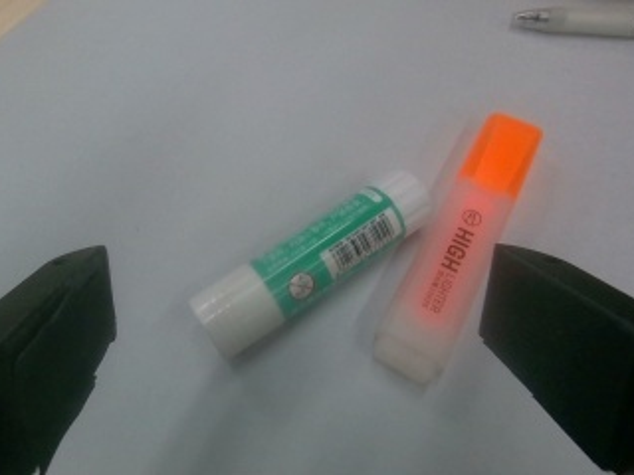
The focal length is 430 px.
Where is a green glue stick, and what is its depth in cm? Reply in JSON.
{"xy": [256, 299], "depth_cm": 14.5}
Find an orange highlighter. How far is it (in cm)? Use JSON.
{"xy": [417, 333], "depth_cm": 14.7}
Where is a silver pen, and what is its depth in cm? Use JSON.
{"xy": [603, 22], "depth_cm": 21.0}
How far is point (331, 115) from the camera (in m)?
0.207
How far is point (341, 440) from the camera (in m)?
0.148
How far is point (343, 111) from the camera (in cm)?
20.7
